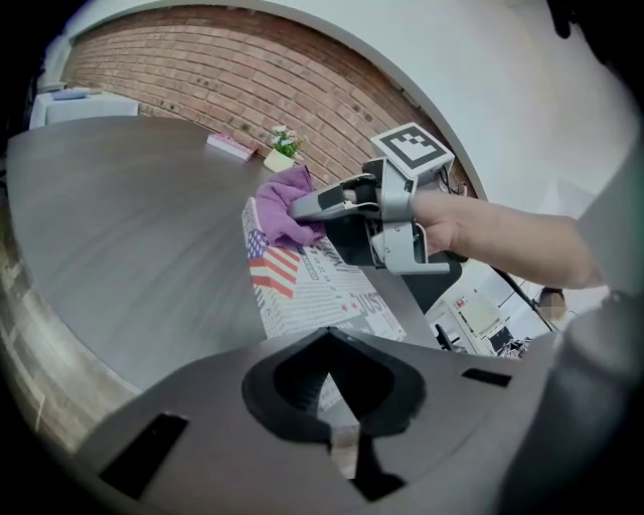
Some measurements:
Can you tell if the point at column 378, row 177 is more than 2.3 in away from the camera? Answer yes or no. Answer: yes
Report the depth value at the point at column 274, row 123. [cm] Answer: around 54.4 cm
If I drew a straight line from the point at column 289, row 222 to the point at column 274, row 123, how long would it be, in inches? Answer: around 27.5 in
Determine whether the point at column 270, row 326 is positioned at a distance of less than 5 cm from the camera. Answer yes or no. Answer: no
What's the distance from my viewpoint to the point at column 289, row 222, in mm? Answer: around 169 mm
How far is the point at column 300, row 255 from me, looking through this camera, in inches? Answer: around 6.9 in
